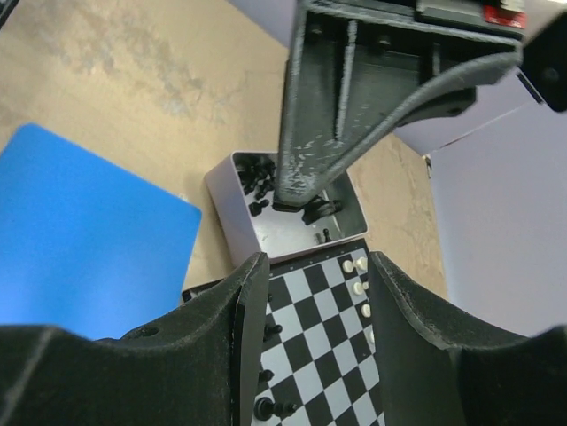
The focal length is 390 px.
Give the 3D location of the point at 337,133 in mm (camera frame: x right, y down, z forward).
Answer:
(23, -33, 161)

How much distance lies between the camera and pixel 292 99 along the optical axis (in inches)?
6.28

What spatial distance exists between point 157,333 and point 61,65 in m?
0.369

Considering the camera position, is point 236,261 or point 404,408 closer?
point 404,408

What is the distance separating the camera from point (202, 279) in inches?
14.61

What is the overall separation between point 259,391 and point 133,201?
0.204m

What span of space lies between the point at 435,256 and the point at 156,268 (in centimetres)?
53.8

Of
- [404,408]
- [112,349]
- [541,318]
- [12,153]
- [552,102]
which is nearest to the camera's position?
[112,349]

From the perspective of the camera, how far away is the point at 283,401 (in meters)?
0.360

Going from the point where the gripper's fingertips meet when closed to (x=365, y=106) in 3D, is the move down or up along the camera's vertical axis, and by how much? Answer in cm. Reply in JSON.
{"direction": "up", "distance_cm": 6.4}

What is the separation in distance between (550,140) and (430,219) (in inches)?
10.19

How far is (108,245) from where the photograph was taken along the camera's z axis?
322 mm

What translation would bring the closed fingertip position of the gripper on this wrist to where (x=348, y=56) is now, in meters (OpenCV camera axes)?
(0.014, -0.082, 0.009)

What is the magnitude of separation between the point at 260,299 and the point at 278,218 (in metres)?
0.338

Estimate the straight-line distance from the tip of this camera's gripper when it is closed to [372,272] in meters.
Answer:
0.024

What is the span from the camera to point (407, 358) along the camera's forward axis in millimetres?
80

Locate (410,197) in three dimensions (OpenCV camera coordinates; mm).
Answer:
(244, -30, 719)

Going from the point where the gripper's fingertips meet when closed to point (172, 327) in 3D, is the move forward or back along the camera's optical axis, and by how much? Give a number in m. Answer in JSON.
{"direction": "back", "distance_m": 0.071}

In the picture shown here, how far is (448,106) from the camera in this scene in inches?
7.53

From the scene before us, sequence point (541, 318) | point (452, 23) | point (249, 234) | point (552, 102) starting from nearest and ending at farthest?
point (452, 23) → point (552, 102) → point (249, 234) → point (541, 318)

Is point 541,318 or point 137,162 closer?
point 137,162

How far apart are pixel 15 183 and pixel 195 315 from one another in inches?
10.95

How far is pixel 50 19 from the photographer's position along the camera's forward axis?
1.215 ft

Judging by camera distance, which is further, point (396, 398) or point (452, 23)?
point (452, 23)

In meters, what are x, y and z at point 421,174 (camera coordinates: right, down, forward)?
(0.292, -0.082, 0.792)

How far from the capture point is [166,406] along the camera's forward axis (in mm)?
59

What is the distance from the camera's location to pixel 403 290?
9.8cm
